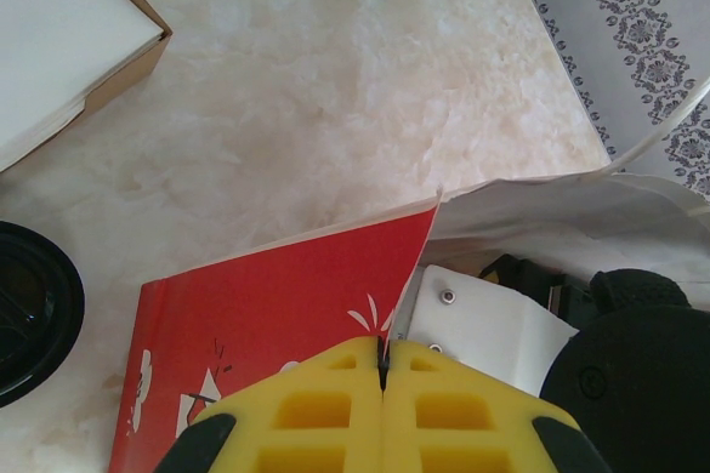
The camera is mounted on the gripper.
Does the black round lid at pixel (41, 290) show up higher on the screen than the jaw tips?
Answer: yes
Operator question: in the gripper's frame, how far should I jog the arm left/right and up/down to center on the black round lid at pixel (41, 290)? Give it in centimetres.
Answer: 17.6 cm to the left, then 8.1 cm down
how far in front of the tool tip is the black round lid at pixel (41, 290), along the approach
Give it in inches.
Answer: 4.9 in
